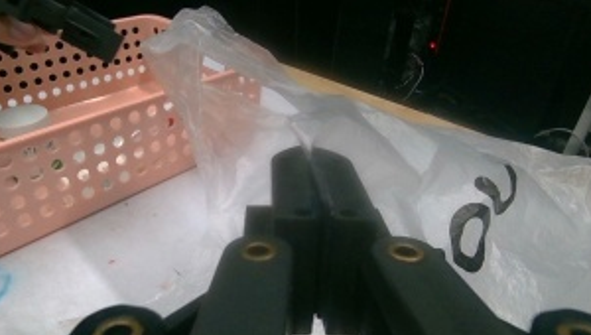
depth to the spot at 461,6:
176.6 cm
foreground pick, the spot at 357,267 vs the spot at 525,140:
the spot at 357,267
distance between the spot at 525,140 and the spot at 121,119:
168.0 cm
